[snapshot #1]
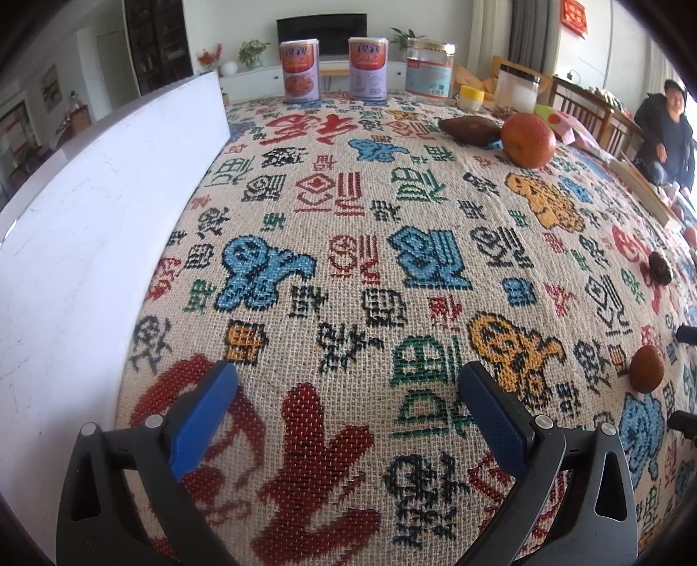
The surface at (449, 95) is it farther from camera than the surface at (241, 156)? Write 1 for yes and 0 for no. 1
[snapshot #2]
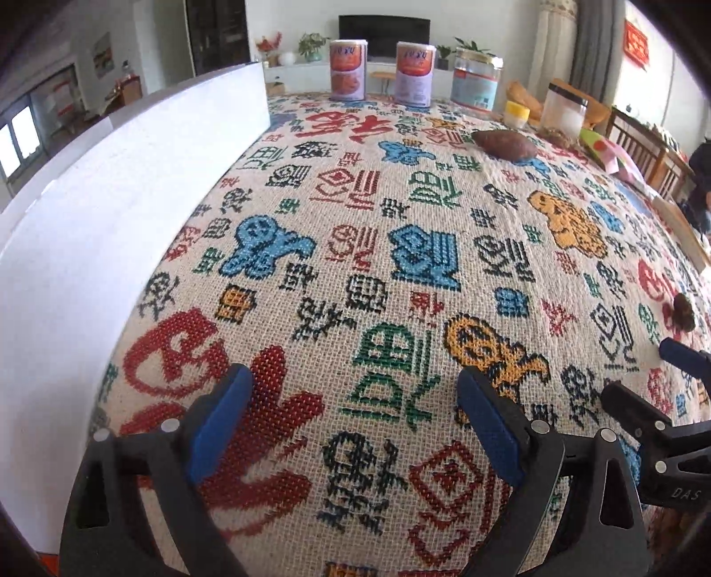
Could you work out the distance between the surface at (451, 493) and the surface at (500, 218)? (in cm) 19.0
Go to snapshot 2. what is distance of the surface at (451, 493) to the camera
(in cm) 8.4
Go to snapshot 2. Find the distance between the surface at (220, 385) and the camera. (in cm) 9.2
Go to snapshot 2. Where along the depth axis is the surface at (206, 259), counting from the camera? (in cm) 16.2
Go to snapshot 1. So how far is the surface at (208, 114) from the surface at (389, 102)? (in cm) 29.4
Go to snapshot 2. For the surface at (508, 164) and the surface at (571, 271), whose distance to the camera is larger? surface at (508, 164)
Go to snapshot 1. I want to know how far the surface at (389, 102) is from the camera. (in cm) 36.7
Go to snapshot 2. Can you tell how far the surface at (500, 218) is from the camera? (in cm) 18.7
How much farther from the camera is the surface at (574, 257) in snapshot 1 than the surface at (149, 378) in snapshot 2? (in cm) 4.3
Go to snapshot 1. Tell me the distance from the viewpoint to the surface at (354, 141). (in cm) 26.0
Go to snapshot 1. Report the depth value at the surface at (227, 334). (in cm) 12.5
